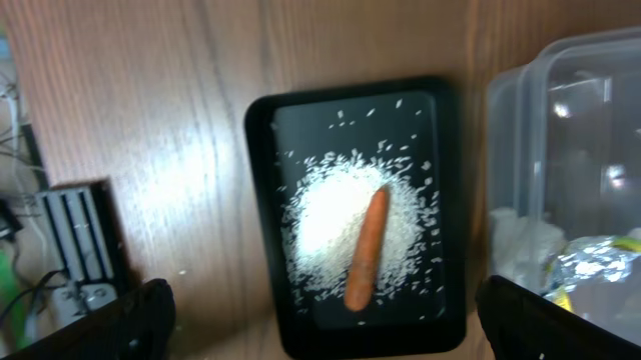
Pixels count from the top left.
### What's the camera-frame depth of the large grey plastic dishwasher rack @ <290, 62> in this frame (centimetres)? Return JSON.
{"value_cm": null}

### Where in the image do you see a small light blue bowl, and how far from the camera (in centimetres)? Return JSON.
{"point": null, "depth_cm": null}

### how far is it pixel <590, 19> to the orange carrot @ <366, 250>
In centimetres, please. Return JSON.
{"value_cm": 30.1}

